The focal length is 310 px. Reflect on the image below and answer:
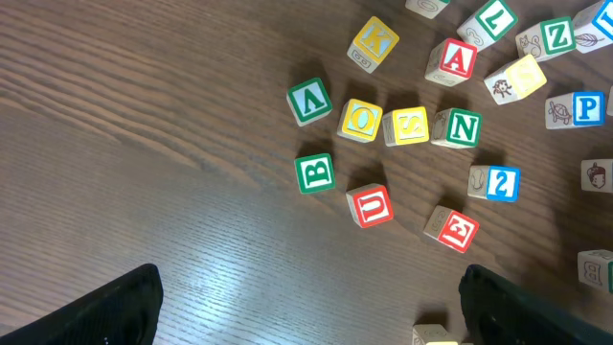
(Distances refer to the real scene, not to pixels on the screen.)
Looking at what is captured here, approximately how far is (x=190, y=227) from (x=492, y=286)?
0.261 meters

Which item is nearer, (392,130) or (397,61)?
(392,130)

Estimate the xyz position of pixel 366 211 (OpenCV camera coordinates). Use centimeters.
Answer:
(4.9, 3.3, 26.7)

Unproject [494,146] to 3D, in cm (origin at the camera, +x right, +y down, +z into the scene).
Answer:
(18.2, -2.6, 30.3)

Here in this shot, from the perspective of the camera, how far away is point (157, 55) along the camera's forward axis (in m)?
0.280

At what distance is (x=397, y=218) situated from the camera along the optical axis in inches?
11.79

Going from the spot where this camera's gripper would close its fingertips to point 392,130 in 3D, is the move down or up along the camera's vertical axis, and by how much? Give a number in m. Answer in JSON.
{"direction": "up", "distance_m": 0.070}

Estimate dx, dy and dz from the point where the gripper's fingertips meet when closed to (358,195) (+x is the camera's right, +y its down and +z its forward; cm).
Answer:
(4.3, -1.5, 17.1)

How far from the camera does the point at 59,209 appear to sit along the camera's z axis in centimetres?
27.9

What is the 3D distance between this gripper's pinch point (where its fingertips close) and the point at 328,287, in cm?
21.7

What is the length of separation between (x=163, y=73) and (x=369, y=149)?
20.1 centimetres

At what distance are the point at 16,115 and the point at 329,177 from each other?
28.2 cm

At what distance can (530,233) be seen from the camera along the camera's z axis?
1.015ft

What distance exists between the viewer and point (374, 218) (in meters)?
0.267

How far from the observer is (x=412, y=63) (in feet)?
0.968

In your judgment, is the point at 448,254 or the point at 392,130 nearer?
the point at 392,130

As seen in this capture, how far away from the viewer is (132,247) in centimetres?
28.4

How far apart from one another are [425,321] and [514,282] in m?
0.099

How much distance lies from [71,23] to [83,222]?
17.8 cm

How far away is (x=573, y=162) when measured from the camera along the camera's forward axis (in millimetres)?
310

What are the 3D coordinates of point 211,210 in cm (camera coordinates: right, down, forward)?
(-9.0, 3.4, 28.8)

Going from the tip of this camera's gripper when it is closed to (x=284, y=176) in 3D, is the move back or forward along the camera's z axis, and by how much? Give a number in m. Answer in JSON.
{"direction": "forward", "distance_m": 0.196}

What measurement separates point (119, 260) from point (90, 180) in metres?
0.077

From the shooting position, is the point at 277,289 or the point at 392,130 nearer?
the point at 392,130

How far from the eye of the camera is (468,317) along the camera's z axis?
91 mm
